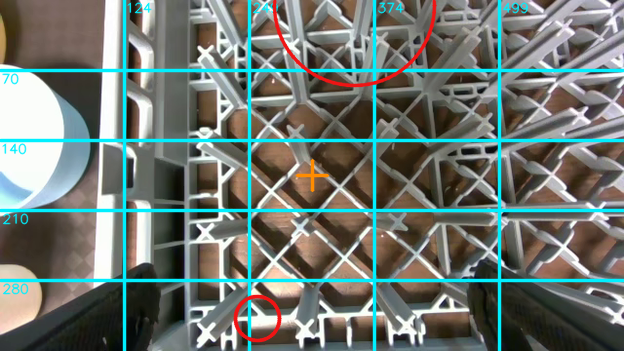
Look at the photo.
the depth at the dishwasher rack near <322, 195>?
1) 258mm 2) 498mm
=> 1
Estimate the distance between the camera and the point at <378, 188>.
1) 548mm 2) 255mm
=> 2
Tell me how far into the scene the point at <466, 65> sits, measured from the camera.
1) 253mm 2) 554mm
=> 1
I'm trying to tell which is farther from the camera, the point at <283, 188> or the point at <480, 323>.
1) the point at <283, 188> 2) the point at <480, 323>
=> 1
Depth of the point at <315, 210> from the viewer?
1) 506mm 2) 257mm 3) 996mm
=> 2
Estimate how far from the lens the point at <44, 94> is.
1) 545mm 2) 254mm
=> 2
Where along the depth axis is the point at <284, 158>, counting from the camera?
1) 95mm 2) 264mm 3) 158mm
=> 2
